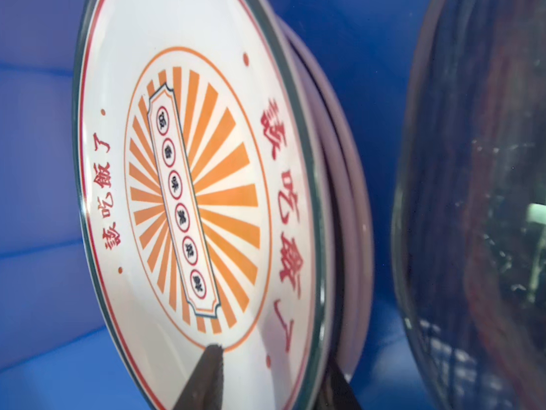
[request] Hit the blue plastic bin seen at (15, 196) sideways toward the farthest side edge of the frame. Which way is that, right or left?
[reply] right
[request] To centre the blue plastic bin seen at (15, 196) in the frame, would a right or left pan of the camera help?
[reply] left
